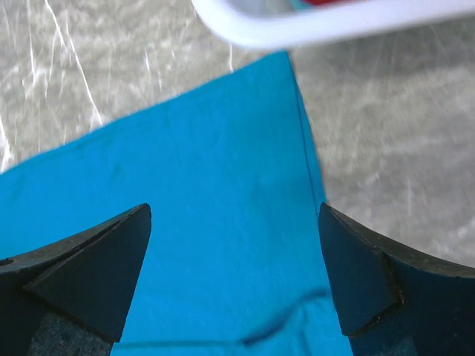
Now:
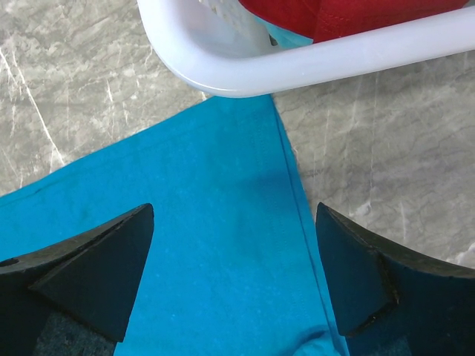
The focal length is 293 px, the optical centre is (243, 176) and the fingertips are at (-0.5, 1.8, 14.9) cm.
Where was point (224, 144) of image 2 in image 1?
[246, 112]
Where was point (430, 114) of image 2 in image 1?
[442, 93]
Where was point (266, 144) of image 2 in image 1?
[284, 114]
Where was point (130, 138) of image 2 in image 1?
[162, 104]
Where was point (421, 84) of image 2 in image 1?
[436, 65]
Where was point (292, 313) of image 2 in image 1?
[298, 274]
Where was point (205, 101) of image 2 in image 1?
[231, 74]
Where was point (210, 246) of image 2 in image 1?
[226, 206]
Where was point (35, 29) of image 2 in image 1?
[87, 3]
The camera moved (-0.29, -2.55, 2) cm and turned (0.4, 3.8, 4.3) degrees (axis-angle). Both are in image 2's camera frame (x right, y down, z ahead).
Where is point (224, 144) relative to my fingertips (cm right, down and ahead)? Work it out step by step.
Same point in image 1: (246, 112)
Lens distortion: small
Without the rotation = (246, 112) rotated by (-0.4, -3.8, -4.3) degrees = (222, 115)
Disparity in y = 115 - 144 = -29 px
Pixels from centre = 115 - 176 = -61 px
Depth = (focal length · move down - pixels from centre · move ahead) / disparity = (293 · (-2.55) - (-61) · 2) / (-29) = (-747.15 - (-122)) / (-29) = -625.15 / (-29) = 21.6 cm
Right of the camera = (x - centre x) · depth / focal length = (224 - 243) · 21.6 / 293 = -1.4 cm
Down from the camera = (y - centre y) · depth / focal length = (144 - 176) · 21.6 / 293 = -2.4 cm
Offset = (right, down, depth) - fingertips = (-1.4, -2.4, 21.6) - (-0.5, 1.8, 14.9) = (-0.9, -4.2, 6.7) cm
Would the fingertips close on that exact spot? no
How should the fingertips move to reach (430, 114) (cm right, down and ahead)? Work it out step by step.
Same point in image 1: (442, 93)
Lens distortion: small
Without the rotation = (442, 93) rotated by (-0.4, -3.8, -4.3) degrees = (408, 85)
Disparity in y = 85 - 114 = -29 px
Pixels from centre = 85 - 176 = -91 px
Depth = (focal length · move down - pixels from centre · move ahead) / disparity = (293 · (-2.55) - (-91) · 2) / (-29) = (-747.15 - (-182)) / (-29) = -565.15 / (-29) = 19.5 cm
Right of the camera ≈ 12.6 cm
Down from the camera ≈ -4.2 cm
Offset = (right, down, depth) - fingertips = (12.6, -4.2, 19.5) - (-0.5, 1.8, 14.9) = (13.1, -6.0, 4.6) cm
Would the fingertips close on that exact spot? no
